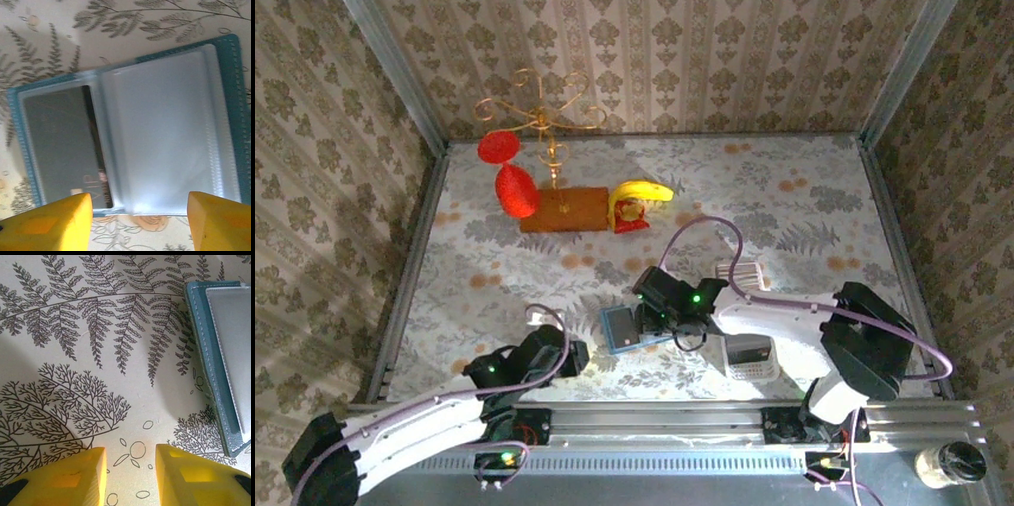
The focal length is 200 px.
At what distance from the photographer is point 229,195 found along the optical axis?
0.120 meters

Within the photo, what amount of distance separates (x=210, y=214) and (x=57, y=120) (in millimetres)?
113

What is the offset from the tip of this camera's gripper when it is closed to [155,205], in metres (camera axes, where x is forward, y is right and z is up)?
(0.039, 0.013, -0.016)

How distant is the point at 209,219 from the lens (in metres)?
0.066

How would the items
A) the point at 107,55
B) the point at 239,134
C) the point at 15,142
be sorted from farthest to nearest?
the point at 15,142, the point at 107,55, the point at 239,134

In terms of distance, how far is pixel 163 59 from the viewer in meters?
0.124

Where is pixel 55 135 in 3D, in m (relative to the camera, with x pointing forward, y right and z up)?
(0.147, -0.049, -0.007)

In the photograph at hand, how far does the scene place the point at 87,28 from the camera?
140 millimetres

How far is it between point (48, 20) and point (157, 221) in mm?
163

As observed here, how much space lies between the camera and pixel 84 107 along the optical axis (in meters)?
0.136

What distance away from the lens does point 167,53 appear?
123 millimetres

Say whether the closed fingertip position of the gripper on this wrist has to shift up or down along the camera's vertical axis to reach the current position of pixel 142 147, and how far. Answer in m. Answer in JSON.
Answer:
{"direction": "up", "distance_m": 0.022}

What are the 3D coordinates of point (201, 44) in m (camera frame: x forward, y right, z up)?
(0.115, 0.044, 0.047)

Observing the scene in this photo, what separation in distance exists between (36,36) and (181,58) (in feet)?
0.359

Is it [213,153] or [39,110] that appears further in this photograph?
[39,110]

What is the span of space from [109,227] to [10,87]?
137 millimetres

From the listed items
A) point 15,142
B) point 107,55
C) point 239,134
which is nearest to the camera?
point 239,134

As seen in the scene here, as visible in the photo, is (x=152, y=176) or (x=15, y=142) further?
(x=15, y=142)

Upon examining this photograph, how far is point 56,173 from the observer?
15.1 cm

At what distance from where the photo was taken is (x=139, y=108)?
129mm

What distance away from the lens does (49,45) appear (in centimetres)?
15.3

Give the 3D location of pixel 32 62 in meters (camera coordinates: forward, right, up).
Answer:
(0.160, -0.071, 0.049)

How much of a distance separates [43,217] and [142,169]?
0.070 m

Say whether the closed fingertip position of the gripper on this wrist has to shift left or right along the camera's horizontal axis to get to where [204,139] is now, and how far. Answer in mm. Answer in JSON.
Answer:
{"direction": "right", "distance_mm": 41}

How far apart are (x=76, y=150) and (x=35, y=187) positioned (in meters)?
0.049

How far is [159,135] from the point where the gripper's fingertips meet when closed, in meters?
0.047

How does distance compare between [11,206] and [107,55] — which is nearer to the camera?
[107,55]
